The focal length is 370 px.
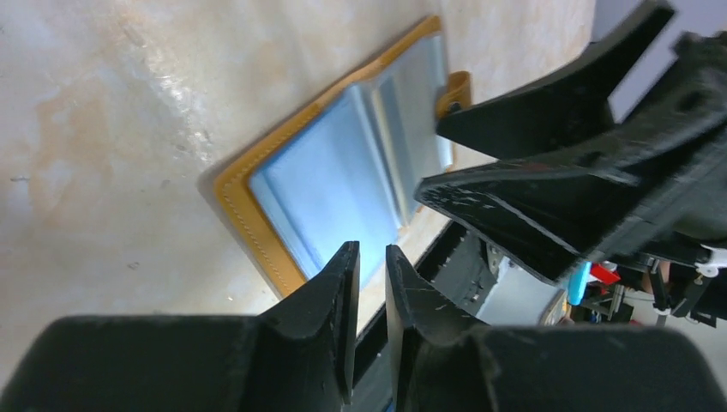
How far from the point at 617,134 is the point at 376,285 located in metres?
0.154

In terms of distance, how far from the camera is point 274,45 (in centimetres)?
14.0

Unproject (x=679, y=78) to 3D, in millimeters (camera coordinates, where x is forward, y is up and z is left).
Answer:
(146, 51, -124)

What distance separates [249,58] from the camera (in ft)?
0.438

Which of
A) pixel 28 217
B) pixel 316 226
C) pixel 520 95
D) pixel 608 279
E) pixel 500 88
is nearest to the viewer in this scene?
pixel 28 217

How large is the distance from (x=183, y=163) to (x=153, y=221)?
0.022 m

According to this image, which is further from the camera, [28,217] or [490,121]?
[490,121]

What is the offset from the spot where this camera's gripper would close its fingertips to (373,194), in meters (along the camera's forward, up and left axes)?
(0.048, 0.025, -0.002)

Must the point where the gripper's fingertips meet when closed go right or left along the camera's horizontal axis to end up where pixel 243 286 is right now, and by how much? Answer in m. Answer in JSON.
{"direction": "left", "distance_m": 0.053}

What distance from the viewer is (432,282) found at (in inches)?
11.75

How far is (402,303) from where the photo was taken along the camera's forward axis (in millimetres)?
86

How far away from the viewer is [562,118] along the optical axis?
0.204 m

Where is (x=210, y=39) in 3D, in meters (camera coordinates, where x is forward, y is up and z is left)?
(0.121, 0.055, 0.053)

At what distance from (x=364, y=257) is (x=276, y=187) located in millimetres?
78

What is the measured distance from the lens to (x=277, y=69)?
0.143 meters

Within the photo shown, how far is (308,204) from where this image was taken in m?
0.162

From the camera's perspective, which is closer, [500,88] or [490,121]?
[490,121]

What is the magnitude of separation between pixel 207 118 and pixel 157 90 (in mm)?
18

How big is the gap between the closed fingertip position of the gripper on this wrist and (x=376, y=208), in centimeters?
5.7

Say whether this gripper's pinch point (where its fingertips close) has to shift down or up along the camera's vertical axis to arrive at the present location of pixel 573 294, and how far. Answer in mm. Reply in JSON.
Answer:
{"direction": "down", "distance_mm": 179}

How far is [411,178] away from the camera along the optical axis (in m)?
0.228

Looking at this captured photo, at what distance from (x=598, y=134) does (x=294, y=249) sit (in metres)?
0.173

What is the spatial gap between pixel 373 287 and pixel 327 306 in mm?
153

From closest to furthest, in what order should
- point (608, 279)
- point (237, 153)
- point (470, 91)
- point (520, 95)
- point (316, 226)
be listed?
point (237, 153)
point (316, 226)
point (520, 95)
point (470, 91)
point (608, 279)

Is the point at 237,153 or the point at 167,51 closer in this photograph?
the point at 167,51

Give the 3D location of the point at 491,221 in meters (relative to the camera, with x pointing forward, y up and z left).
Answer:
(0.182, -0.008, -0.060)

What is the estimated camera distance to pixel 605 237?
0.149m
